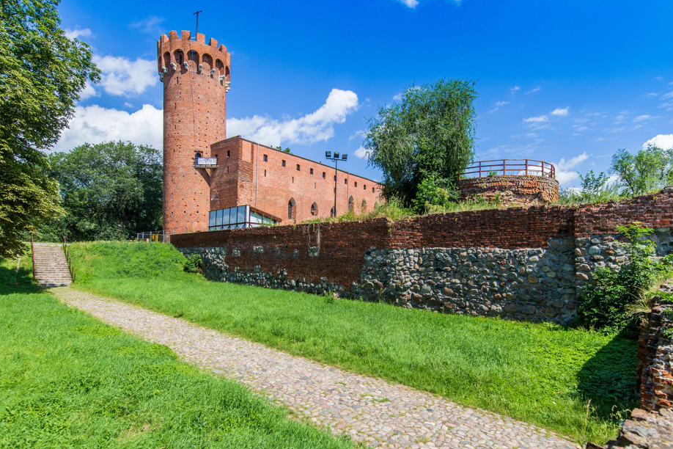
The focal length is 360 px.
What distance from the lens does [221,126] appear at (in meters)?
34.5

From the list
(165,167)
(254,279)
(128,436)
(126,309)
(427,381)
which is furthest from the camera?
(165,167)

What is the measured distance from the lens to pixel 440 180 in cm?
1812

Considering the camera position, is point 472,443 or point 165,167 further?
point 165,167

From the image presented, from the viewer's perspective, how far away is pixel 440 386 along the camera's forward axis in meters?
5.20

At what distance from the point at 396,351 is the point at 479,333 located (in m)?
2.27

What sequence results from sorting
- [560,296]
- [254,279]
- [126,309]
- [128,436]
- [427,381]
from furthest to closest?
[254,279] → [126,309] → [560,296] → [427,381] → [128,436]

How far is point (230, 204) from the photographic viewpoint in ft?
109

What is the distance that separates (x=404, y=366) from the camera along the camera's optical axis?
5852 millimetres

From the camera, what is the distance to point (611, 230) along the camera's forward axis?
7772 millimetres

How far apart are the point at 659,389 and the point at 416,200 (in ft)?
47.7

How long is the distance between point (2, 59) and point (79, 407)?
1309cm

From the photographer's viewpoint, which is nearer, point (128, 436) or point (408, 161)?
point (128, 436)

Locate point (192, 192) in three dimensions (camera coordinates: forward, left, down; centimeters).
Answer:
(3287, 1297, -286)

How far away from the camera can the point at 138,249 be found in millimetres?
24037

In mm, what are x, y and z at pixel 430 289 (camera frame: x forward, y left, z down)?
(10640, -2781, 1918)

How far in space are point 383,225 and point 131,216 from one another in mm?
39952

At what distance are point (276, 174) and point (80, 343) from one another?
3194 cm

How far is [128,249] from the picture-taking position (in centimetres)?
2386

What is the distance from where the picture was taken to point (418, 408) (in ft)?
15.0

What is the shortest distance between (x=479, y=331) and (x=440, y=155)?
41.3ft

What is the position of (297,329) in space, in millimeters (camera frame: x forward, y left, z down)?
(8063, 878, 2354)
